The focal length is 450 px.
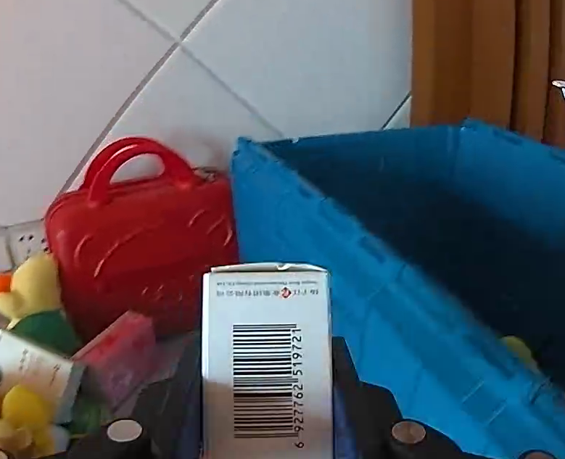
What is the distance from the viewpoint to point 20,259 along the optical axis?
2.173ft

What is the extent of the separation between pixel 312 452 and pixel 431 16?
802mm

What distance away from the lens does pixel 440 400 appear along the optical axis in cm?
20.0

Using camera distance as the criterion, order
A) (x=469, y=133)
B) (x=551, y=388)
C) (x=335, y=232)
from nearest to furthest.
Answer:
(x=551, y=388), (x=335, y=232), (x=469, y=133)

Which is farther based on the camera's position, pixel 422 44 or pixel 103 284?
pixel 422 44

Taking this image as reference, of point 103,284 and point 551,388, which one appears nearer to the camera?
point 551,388

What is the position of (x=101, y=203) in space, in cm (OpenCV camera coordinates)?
(-24.3, -3.6, 56.5)

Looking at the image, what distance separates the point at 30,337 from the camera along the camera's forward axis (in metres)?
0.48

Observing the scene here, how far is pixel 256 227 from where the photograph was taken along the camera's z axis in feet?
1.66

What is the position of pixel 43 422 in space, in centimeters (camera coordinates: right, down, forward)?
(-23.2, 19.0, 36.3)

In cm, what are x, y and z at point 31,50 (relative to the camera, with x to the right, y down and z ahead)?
(-38.1, -27.7, 56.6)

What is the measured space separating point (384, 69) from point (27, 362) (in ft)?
2.60

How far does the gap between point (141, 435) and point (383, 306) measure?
20.3 centimetres

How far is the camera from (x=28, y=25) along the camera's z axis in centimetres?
54.8

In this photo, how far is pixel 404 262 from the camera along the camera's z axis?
262 mm

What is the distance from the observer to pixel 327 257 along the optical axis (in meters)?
0.33

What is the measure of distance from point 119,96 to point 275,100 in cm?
27.2

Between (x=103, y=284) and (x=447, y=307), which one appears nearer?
(x=447, y=307)

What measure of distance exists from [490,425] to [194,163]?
662 mm

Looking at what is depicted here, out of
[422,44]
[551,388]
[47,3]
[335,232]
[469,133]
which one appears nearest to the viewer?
[551,388]

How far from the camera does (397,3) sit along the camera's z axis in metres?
0.79

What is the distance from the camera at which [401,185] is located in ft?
2.23

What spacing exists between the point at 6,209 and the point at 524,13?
1.07 meters
